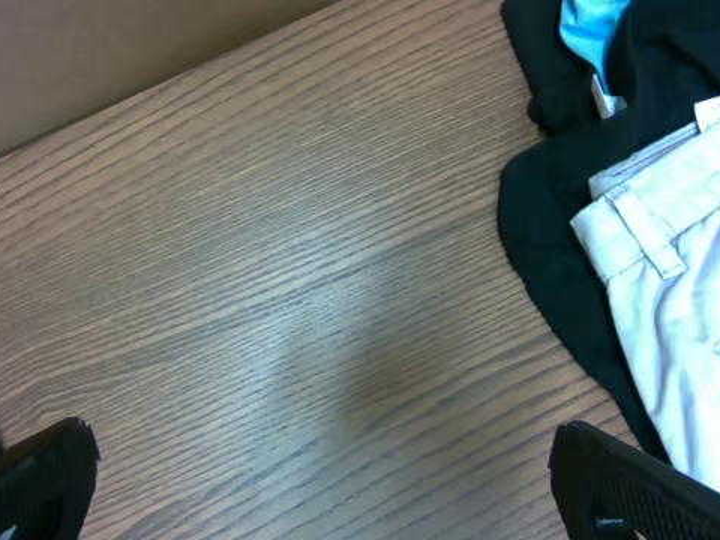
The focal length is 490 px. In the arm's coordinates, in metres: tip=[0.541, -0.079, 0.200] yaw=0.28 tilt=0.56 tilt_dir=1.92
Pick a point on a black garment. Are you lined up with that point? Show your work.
Black garment: pixel (698, 50)
Where the gripper would land: (338, 367)
Gap right in the image ~ 0.201 m
Gap up in the image ~ 0.177 m
Image right, in the arm's axes = (cos(yaw), sin(yaw)) = (cos(0.28), sin(0.28)) = (0.961, 0.276)
Image up, in the arm's axes = (-sin(yaw), cos(yaw)) = (-0.276, 0.961)
Move = gap right * image right + gap up * image up = 0.201 * (0.961, 0.276) + 0.177 * (-0.276, 0.961) = (0.144, 0.226) m
Goal = tip + move = (0.541, -0.079) + (0.144, 0.226) = (0.685, 0.147) m
Length of the move = sqrt(0.144**2 + 0.226**2) = 0.268 m
Lined up (within 0.02 m)? 0.268 >= 0.02, so no
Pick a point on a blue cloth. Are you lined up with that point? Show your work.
Blue cloth: pixel (585, 30)
Where the gripper would land: (338, 367)
Gap right in the image ~ 0.146 m
Gap up in the image ~ 0.198 m
Image right, in the arm's axes = (cos(yaw), sin(yaw)) = (cos(0.28), sin(0.28)) = (0.961, 0.276)
Image up, in the arm's axes = (-sin(yaw), cos(yaw)) = (-0.276, 0.961)
Move = gap right * image right + gap up * image up = 0.146 * (0.961, 0.276) + 0.198 * (-0.276, 0.961) = (0.086, 0.231) m
Goal = tip + move = (0.541, -0.079) + (0.086, 0.231) = (0.627, 0.152) m
Length of the move = sqrt(0.086**2 + 0.231**2) = 0.246 m
Lined up (within 0.02 m)? 0.246 >= 0.02, so no
